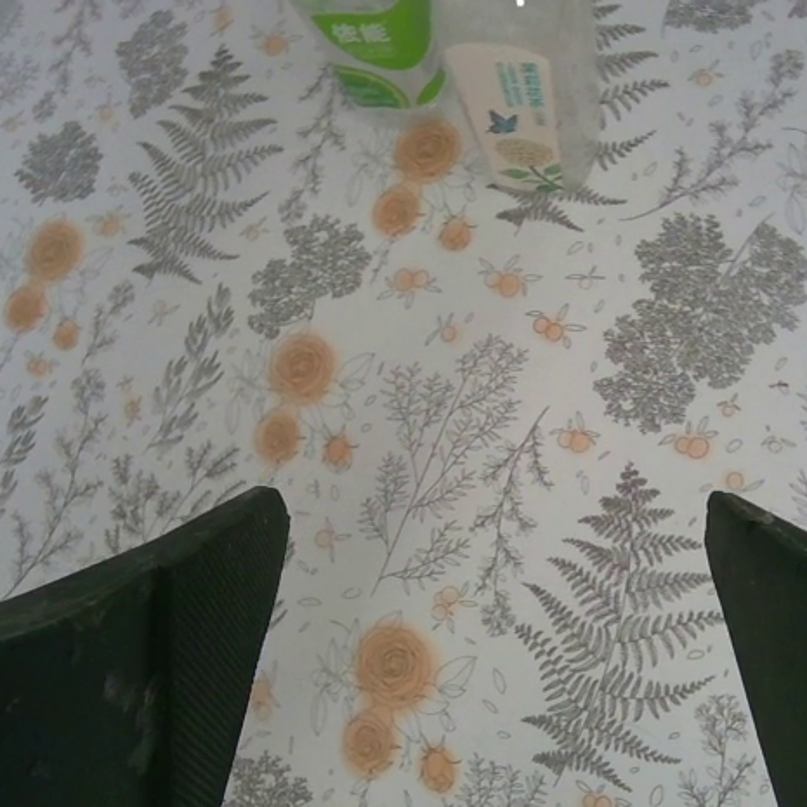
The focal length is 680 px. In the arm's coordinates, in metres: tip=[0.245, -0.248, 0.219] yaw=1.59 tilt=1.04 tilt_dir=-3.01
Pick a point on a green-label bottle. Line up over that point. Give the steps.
Green-label bottle: pixel (373, 39)
Going straight down, the gripper lands at: (572, 518)
Offset right in the picture ≈ -0.082 m
Offset up in the picture ≈ 0.224 m
Picture right, in the arm's axes = (cos(yaw), sin(yaw)) = (cos(1.59), sin(1.59)) = (-0.019, 1.000)
Picture up, in the arm's axes = (-sin(yaw), cos(yaw)) = (-1.000, -0.019)
Move = offset right × picture right + offset up × picture up = -0.082 × (-0.019, 1.000) + 0.224 × (-1.000, -0.019) = (-0.222, -0.086) m
Target = tip + move = (0.245, -0.248) + (-0.222, -0.086) = (0.023, -0.334) m
Distance to move = √((-0.222)² + (-0.086)²) = 0.238 m
Lined up before moving (within 0.02 m)? 0.238 ≥ 0.02, so no
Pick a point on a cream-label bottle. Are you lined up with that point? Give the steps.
Cream-label bottle: pixel (528, 108)
Going straight down, the gripper lands at: (572, 518)
Offset right in the picture ≈ -0.008 m
Offset up in the picture ≈ 0.175 m
Picture right, in the arm's axes = (cos(yaw), sin(yaw)) = (cos(1.59), sin(1.59)) = (-0.019, 1.000)
Picture up, in the arm's axes = (-sin(yaw), cos(yaw)) = (-1.000, -0.019)
Move = offset right × picture right + offset up × picture up = -0.008 × (-0.019, 1.000) + 0.175 × (-1.000, -0.019) = (-0.175, -0.011) m
Target = tip + move = (0.245, -0.248) + (-0.175, -0.011) = (0.070, -0.259) m
Distance to move = √((-0.175)² + (-0.011)²) = 0.175 m
Lined up (within 0.02 m)? 0.175 ≥ 0.02, so no
